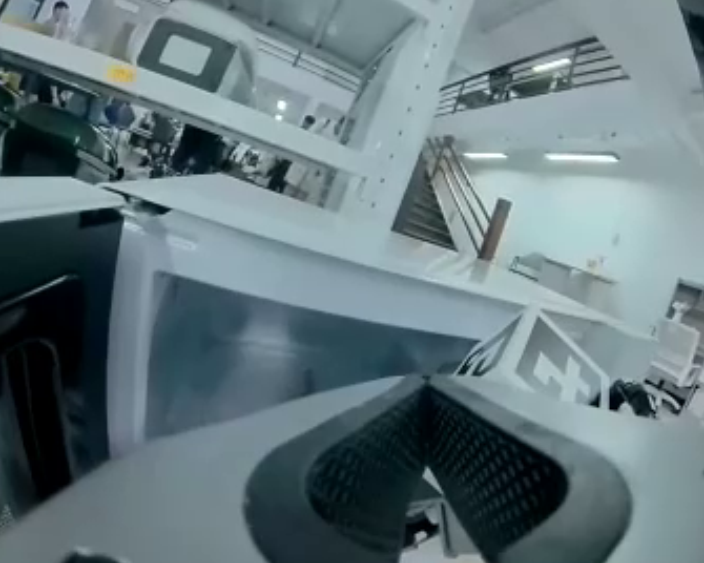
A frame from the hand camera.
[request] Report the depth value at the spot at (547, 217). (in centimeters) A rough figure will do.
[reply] approximately 392 centimeters
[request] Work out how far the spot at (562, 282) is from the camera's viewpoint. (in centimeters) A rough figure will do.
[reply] approximately 352 centimeters
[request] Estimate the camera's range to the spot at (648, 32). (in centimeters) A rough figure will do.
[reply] approximately 121 centimeters
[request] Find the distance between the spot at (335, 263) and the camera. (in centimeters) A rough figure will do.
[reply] approximately 16 centimeters
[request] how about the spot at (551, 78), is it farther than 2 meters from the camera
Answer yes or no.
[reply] yes
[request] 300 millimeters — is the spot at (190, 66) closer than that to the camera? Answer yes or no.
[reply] no
